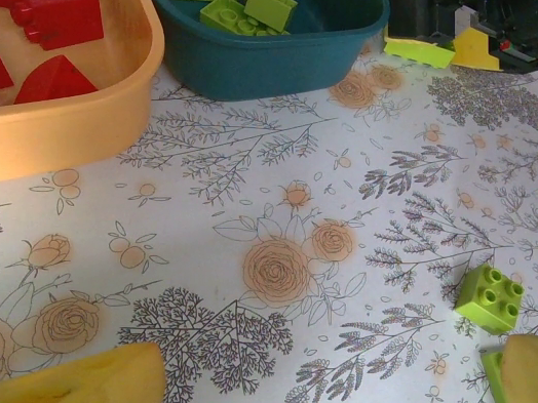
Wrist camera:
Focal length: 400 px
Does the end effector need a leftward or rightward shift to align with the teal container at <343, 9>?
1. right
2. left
1. right
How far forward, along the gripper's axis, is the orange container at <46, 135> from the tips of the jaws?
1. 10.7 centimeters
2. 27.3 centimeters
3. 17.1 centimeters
1. 10.7 centimeters
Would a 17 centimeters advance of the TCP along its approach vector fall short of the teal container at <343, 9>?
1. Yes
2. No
1. Yes
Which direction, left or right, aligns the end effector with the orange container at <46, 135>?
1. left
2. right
1. left
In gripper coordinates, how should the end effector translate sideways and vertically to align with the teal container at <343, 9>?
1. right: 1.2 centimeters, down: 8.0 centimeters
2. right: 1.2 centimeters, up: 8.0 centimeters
2. right: 1.2 centimeters, up: 8.0 centimeters
